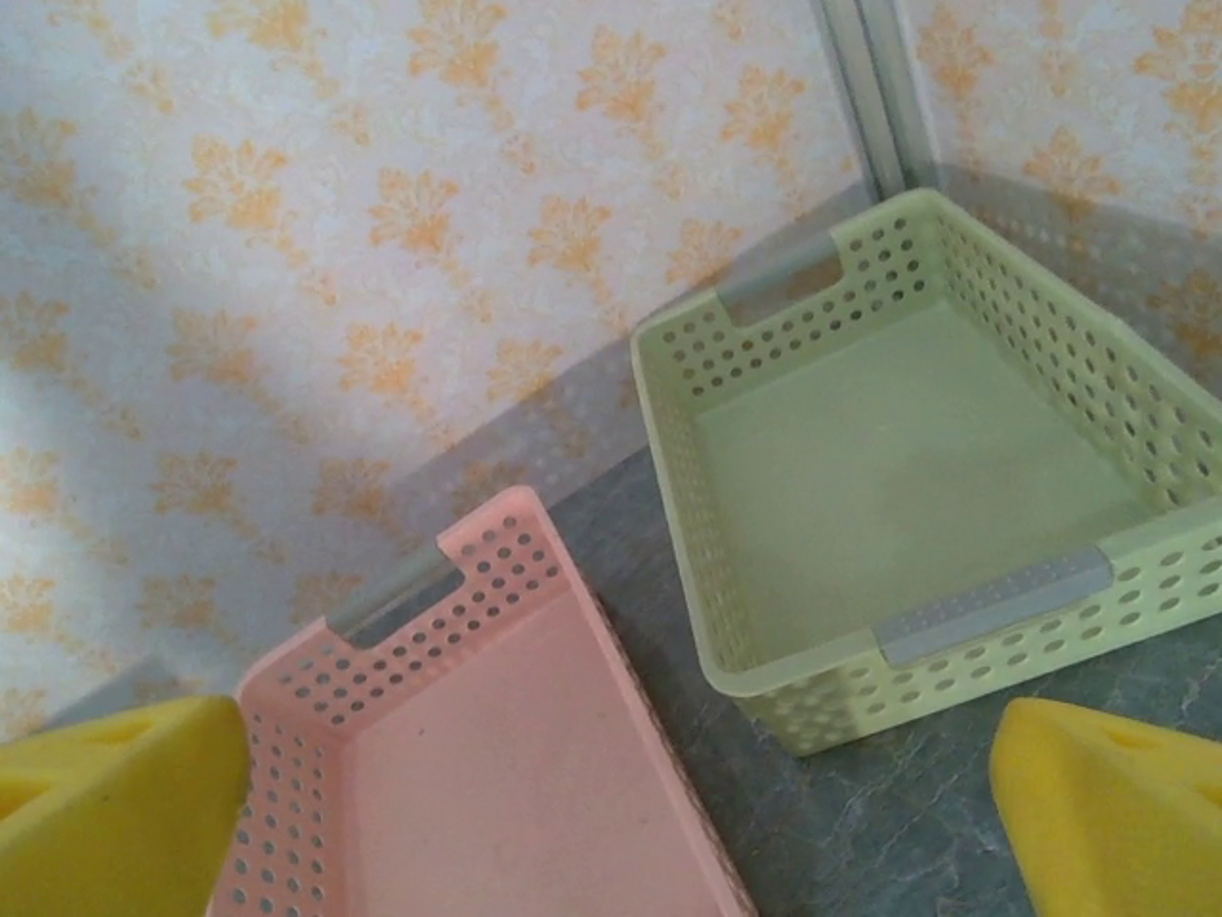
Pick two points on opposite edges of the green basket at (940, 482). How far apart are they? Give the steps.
Real size ≈ 21.1 cm
Edge pixels: (672, 538), (1171, 365)
Size in pixels = √((1171 − 672)² + (538 − 365)²) = 528 px
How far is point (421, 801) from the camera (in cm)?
41.0
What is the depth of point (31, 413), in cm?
42.2
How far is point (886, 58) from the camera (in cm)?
43.4
